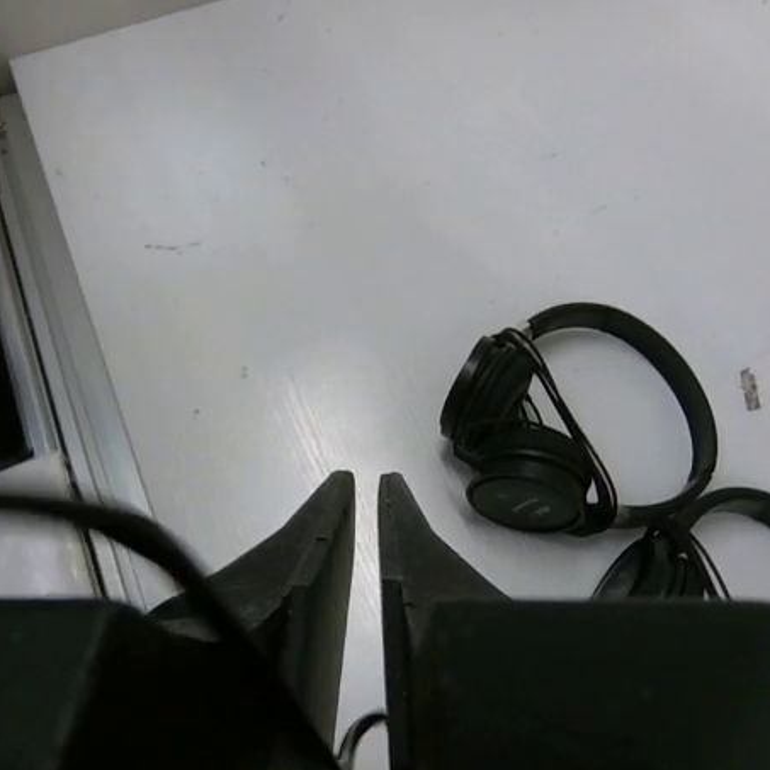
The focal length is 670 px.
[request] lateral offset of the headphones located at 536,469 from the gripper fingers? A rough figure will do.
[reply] 8cm to the right
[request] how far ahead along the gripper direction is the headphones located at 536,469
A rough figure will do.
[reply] approx. 12cm
